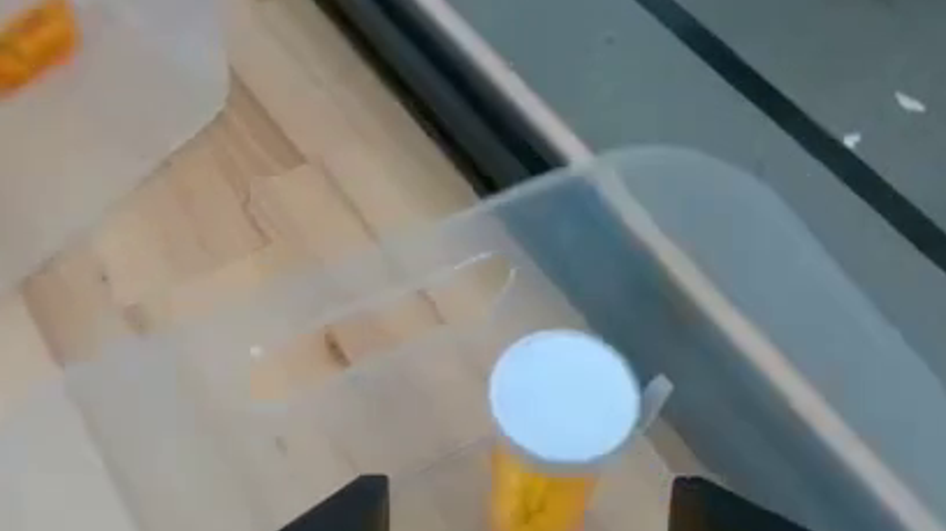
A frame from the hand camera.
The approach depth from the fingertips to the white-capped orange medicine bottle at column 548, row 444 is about 1.3 centimetres.
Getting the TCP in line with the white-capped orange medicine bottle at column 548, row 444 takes 0.2 centimetres right and 0.3 centimetres up.
